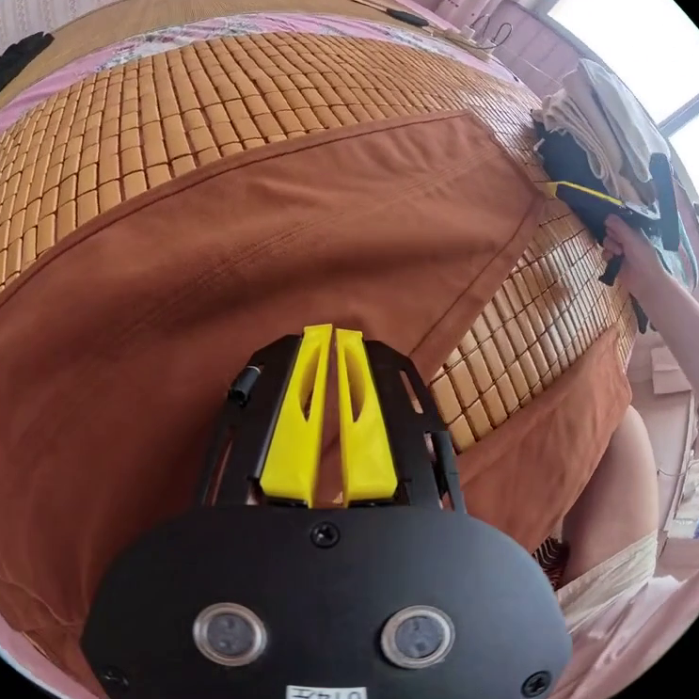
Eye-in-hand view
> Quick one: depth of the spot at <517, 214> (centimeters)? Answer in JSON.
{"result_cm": 29.2}
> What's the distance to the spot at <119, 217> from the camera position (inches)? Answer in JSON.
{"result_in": 5.5}
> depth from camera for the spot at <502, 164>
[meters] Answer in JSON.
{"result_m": 0.312}
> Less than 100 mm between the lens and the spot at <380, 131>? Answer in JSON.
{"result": false}
